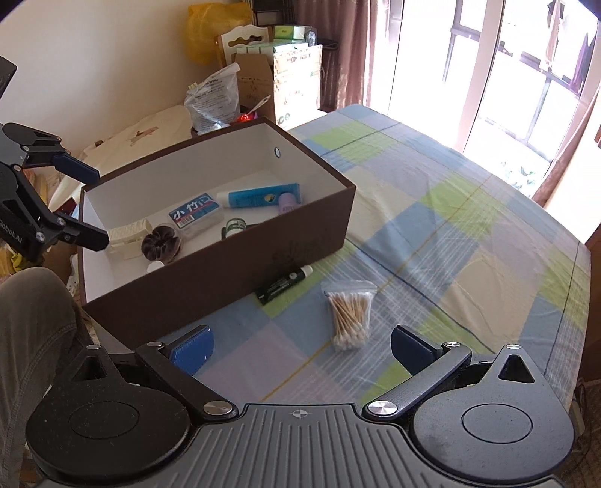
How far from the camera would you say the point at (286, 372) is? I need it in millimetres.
307 mm.
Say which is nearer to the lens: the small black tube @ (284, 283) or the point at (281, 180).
The small black tube @ (284, 283) is closer.
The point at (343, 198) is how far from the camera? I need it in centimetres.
The camera is 33.5 cm from the point at (343, 198).
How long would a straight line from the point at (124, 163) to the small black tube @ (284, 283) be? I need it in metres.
Around 1.209 m, point to point.
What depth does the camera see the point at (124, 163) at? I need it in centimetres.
Estimated at 110.5 cm.
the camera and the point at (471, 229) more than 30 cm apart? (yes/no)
yes
